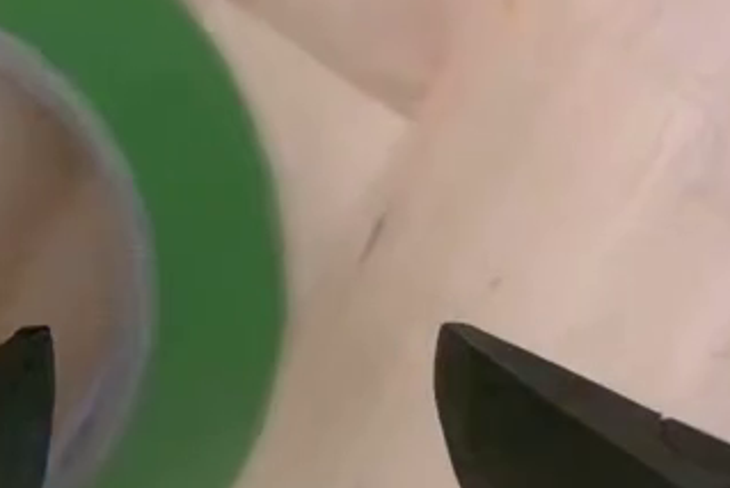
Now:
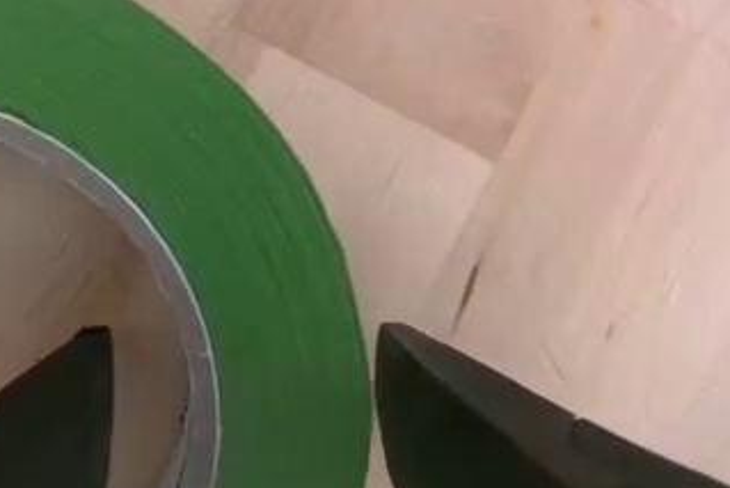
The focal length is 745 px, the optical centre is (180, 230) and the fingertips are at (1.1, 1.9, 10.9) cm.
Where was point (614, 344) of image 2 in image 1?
[498, 295]
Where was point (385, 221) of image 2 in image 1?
[302, 162]
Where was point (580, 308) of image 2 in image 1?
[472, 260]
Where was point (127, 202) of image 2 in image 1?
[82, 111]
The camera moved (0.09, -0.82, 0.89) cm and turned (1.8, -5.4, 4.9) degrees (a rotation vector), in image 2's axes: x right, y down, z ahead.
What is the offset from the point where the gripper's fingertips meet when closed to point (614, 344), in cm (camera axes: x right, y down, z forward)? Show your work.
In image 1: (498, 295)
Lens distortion: small
Without the rotation = (498, 295) rotated by (-1.8, 5.4, -4.9) degrees = (591, 290)
Shift in y = 290 - 344 = -54 px
Pixels from centre = 290 - 230 = 60 px
Depth = (focal length * move down - pixels from centre * move ahead) / shift = (745 * (-0.82) - 60 * 0.89) / (-54) = (-610.9 - 53.4) / (-54) = -664.3 / (-54) = 12.3 cm
Right of the camera = (x - centre x) * depth / focal length = (614 - 180) * 12.3 / 745 = 7.2 cm
Down from the camera = (y - centre y) * depth / focal length = (344 - 230) * 12.3 / 745 = 1.9 cm
Offset = (right, down, depth) - fingertips = (7.2, 1.9, 12.3) - (1.1, 1.9, 10.9) = (6.1, 0.0, 1.4) cm
Between the fingers? no
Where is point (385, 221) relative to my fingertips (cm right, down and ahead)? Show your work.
In image 1: (302, 162)
Lens distortion: small
Without the rotation = (302, 162) rotated by (-1.8, 5.4, -4.9) degrees = (370, 171)
Shift in y = 171 - 221 = -50 px
Pixels from centre = 171 - 230 = -59 px
Depth = (focal length * move down - pixels from centre * move ahead) / shift = (745 * (-0.82) - (-59) * 0.89) / (-50) = (-610.9 - (-52.51)) / (-50) = -558.39 / (-50) = 11.2 cm
Right of the camera = (x - centre x) * depth / focal length = (385 - 180) * 11.2 / 745 = 3.1 cm
Down from the camera = (y - centre y) * depth / focal length = (221 - 230) * 11.2 / 745 = -0.1 cm
Offset = (right, down, depth) - fingertips = (3.1, -0.1, 11.2) - (1.1, 1.9, 10.9) = (2.0, -2.0, 0.3) cm
Between the fingers? maybe
